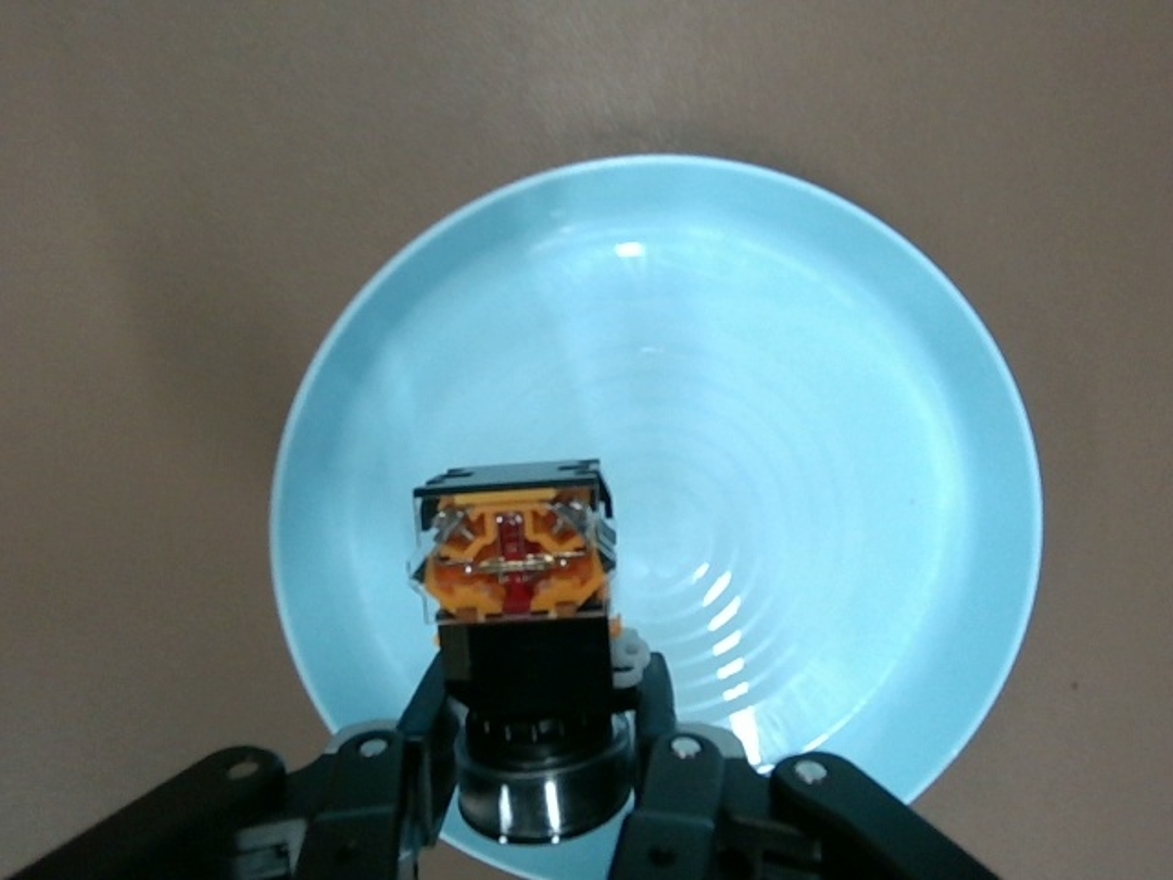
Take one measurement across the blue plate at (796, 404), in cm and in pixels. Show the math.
Real size ≈ 17.8 cm
Edge pixels: (292, 414), (1040, 507)
Size in pixels = √((1040 - 292)² + (507 - 414)²) = 754 px
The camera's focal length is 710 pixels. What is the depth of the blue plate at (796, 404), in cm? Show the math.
Distance = focal length × real size / size in pixels = 710 × 17.8 / 754 = 16.8 cm
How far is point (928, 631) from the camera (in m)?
0.187
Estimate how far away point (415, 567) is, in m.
0.127
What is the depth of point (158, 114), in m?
0.172
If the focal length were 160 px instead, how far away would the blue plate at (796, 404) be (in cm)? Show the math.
Distance = focal length × real size / size in pixels = 160 × 17.8 / 754 = 3.8 cm
